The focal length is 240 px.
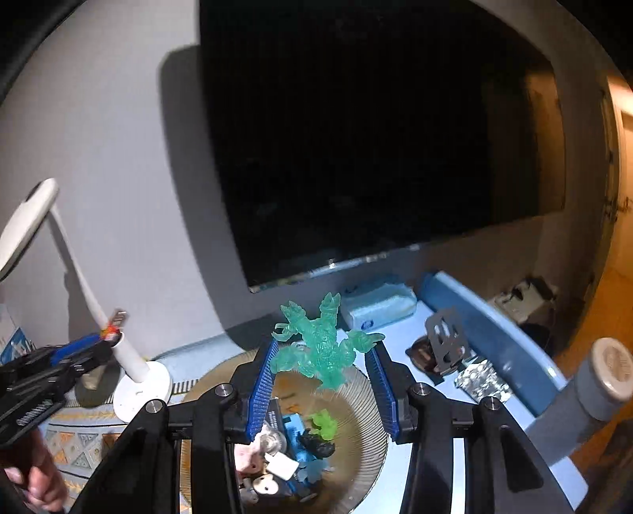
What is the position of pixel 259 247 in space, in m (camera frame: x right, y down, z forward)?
(-0.074, -0.041, 0.296)

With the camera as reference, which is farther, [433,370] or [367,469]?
[433,370]

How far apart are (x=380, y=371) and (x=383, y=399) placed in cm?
1.3

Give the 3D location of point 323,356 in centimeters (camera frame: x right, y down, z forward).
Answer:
(0.2, 3.5, 11.0)

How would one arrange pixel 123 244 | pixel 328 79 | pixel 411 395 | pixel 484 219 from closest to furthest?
pixel 411 395 < pixel 328 79 < pixel 123 244 < pixel 484 219

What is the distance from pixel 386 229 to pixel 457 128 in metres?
0.217

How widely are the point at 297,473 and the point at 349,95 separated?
0.449 m

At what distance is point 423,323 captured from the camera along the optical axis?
0.438m

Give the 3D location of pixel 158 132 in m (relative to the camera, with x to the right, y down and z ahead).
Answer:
(-0.248, -0.228, 0.263)

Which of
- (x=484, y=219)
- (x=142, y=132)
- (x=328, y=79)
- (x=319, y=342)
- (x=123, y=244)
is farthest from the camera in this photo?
(x=484, y=219)

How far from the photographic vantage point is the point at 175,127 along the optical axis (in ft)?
0.885

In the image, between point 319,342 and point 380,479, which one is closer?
point 319,342

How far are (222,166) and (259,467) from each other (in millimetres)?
353

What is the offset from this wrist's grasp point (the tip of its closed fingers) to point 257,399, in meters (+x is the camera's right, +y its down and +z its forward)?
(-0.022, 0.004, -0.055)

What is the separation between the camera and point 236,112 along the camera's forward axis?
21.4 cm

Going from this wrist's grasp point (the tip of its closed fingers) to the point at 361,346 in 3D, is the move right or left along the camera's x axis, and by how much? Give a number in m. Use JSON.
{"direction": "right", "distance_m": 0.019}

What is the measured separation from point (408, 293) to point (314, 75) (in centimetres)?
39.2

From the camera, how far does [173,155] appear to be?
290 millimetres

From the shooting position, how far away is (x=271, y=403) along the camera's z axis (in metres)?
0.318

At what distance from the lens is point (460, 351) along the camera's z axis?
0.322 m

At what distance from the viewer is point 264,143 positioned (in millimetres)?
240

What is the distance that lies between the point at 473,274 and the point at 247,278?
23.82 inches

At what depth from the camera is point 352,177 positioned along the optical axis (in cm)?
28.6

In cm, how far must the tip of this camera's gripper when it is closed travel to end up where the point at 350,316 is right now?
31.0

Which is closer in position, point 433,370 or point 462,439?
point 462,439

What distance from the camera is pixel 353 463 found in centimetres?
23.9

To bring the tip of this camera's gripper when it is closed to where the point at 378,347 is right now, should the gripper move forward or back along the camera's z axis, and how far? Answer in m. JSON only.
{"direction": "back", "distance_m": 0.023}
